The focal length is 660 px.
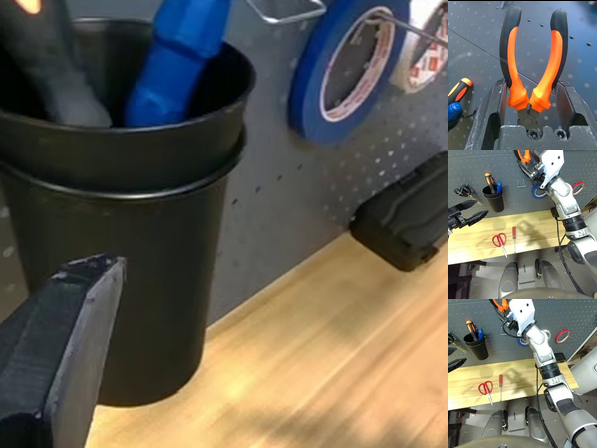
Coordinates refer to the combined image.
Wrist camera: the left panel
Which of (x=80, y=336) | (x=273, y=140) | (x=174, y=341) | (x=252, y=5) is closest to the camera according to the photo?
(x=80, y=336)

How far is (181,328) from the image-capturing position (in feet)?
0.750

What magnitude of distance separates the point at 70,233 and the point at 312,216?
1.289ft

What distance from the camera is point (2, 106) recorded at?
20.5 centimetres

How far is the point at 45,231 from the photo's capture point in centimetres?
19.7

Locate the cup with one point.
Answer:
[128, 254]

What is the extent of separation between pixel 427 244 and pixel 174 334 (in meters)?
0.451

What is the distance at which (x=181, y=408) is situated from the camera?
0.478 meters

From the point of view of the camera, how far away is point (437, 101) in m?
0.646

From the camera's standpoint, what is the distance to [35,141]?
0.175 m

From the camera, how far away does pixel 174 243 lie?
200 millimetres

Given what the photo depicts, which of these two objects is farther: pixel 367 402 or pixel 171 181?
pixel 367 402

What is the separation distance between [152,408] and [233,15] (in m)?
0.283

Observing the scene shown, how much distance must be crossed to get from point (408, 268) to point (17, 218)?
49.0 cm

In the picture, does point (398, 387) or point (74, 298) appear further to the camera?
point (398, 387)

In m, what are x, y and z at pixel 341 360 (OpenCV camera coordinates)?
(0.097, 0.115, 0.538)

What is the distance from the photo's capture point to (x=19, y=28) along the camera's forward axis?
0.652ft

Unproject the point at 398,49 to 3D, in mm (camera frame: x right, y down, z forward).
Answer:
(123, -124, 466)
